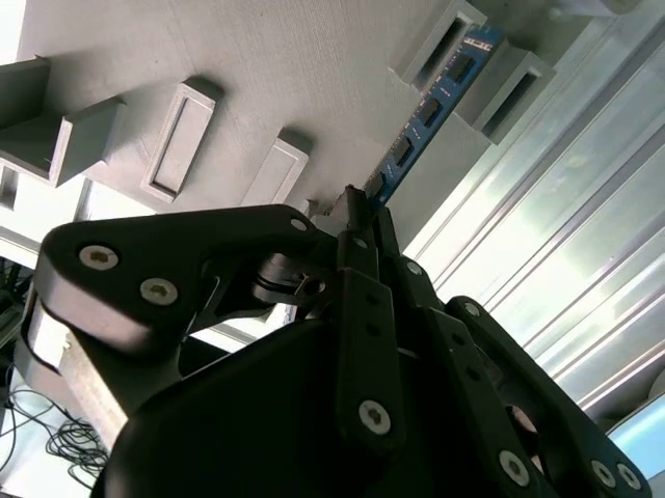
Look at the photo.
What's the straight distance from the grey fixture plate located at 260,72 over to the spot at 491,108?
About 0.101 metres.
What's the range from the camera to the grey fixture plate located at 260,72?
About 0.183 metres.
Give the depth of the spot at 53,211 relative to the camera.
About 0.230 metres.
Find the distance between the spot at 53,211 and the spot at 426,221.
About 0.208 metres.
